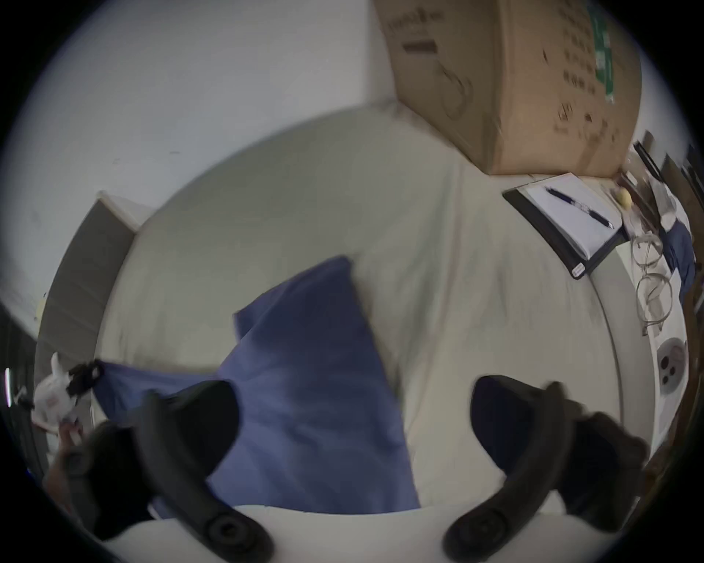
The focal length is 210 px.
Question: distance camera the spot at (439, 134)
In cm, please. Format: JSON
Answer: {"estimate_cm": 35}

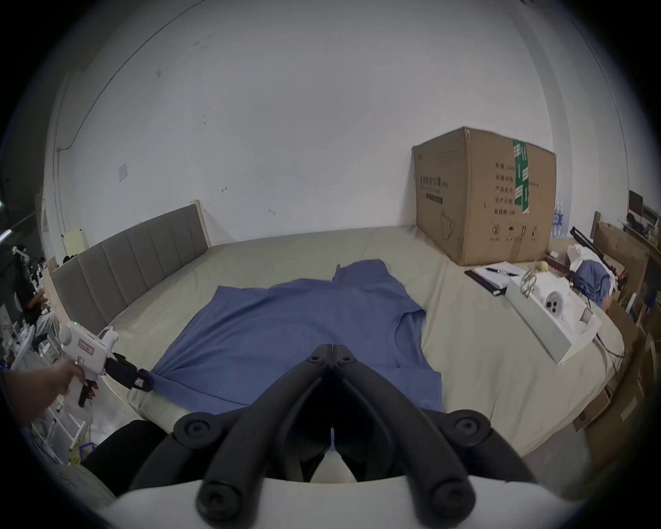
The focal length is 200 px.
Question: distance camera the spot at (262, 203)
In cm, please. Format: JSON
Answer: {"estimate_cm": 121}

